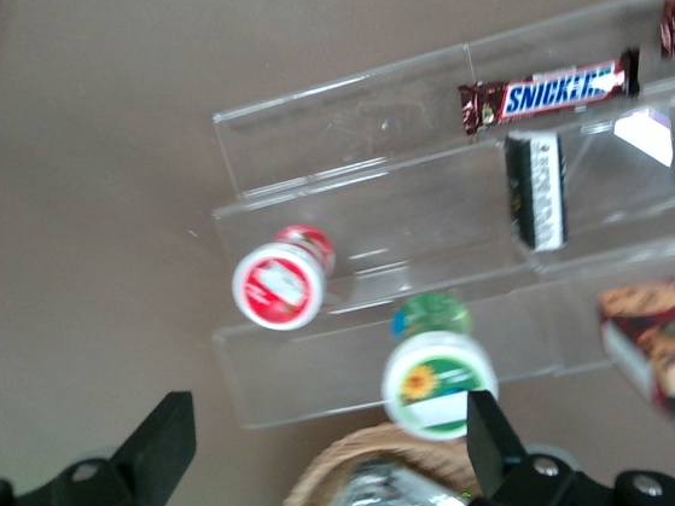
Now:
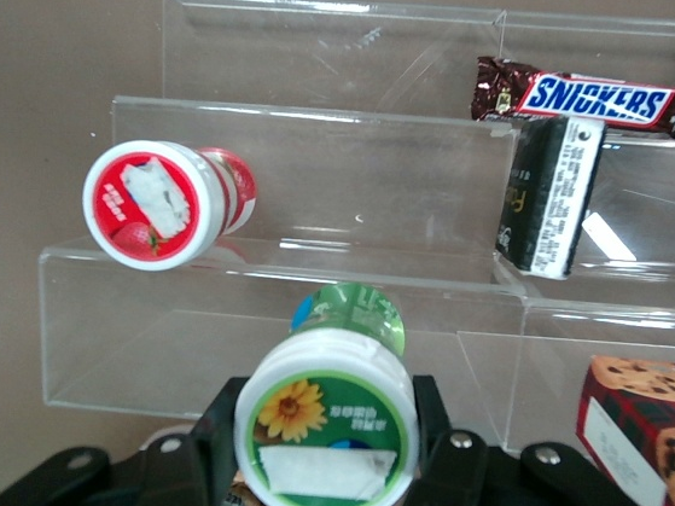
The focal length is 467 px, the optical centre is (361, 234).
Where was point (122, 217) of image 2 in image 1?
[266, 302]
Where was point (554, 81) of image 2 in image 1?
[521, 88]
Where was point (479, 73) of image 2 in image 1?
[462, 98]
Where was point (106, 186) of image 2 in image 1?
[250, 286]
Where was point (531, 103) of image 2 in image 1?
[509, 110]
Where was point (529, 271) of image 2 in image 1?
[537, 248]
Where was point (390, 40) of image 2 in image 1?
[387, 95]
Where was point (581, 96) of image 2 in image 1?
[545, 91]
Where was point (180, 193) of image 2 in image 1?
[294, 276]
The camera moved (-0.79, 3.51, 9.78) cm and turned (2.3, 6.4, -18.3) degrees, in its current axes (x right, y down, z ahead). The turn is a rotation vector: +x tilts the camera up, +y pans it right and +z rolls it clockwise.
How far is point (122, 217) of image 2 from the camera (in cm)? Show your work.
In image 1: (266, 302)
Lens distortion: small
Corrected for the turn = (266, 302) rotated by (-2.3, -6.4, 18.3) degrees = (190, 280)
Parallax in x = 190 - 122 = 68 px
Pixels from centre = 190 - 361 = -171 px
Depth = (focal length × move right - pixels from centre × move ahead) / parallax = (467 × (-0.79) - (-171) × 9.78) / 68 = (-368.93 - (-1672.38)) / 68 = 1303.45 / 68 = 19.2 cm
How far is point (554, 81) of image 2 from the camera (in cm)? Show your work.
In image 1: (521, 88)
Lens distortion: small
Corrected for the turn = (521, 88) rotated by (-2.3, -6.4, 18.3) degrees = (497, 160)
Parallax in y = 160 - 81 = 79 px
Pixels from centre = 160 - 234 = -74 px
Depth = (focal length × move down - pixels from centre × move ahead) / parallax = (467 × 3.51 - (-74) × 9.78) / 79 = (1639.17 - (-723.72)) / 79 = 2362.89 / 79 = 29.9 cm
